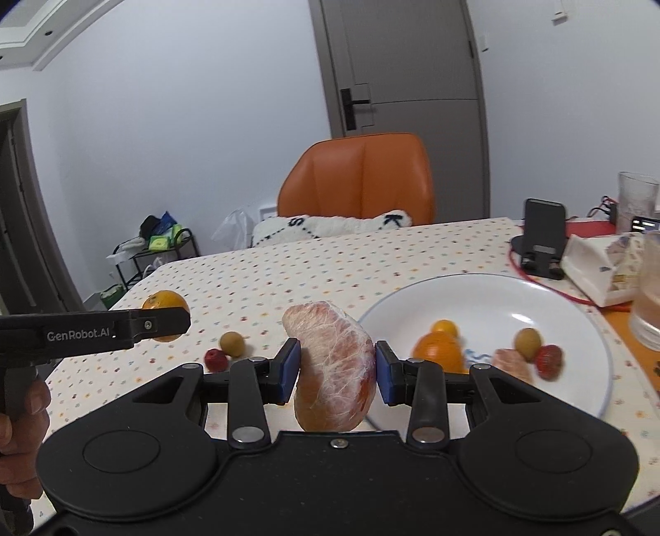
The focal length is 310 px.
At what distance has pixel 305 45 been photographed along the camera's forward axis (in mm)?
1338

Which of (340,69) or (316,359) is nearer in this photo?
(316,359)

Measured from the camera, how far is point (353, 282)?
39.2 cm

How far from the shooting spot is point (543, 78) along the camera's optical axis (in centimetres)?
80.0

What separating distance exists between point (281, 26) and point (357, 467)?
1890 mm

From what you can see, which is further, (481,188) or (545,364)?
(481,188)

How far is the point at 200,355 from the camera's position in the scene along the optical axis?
300 millimetres

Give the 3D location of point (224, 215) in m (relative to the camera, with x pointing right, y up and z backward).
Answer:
(-0.719, 0.355, -1.808)

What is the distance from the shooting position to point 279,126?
1.562 meters

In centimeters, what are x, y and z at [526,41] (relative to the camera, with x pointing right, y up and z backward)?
(74.8, 92.3, -79.4)

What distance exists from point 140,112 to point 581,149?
2.312 meters

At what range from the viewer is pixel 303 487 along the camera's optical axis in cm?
4.3

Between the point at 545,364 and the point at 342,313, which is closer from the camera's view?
the point at 342,313

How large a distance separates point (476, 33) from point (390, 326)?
1.796m

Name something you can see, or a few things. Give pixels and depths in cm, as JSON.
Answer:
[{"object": "peeled pomelo segment", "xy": [332, 363], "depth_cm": 12.4}]

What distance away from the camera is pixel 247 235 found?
5.322ft

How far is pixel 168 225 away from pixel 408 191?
1.654 meters

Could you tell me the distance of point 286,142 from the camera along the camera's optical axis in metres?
1.605
